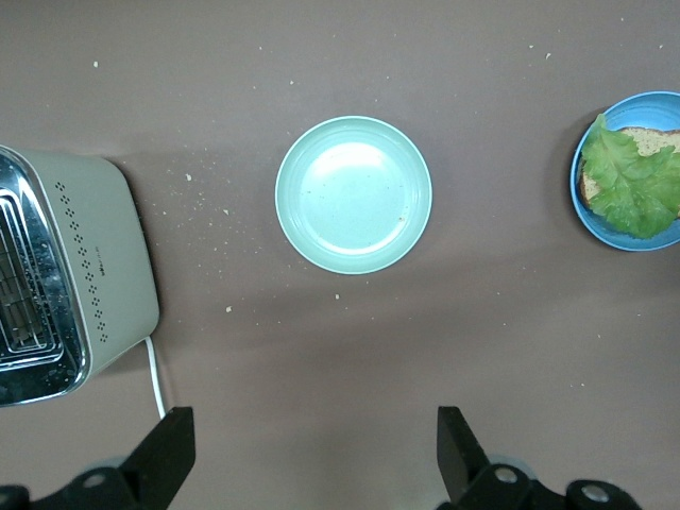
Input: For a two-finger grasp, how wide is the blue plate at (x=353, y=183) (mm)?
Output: Looks like 199 millimetres.
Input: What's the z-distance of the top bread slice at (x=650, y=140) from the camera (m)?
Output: 0.522 metres or so.
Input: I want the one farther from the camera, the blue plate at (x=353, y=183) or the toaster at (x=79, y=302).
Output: The blue plate is the farther one.
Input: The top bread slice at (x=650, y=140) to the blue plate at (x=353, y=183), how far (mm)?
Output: The distance is about 384 millimetres.
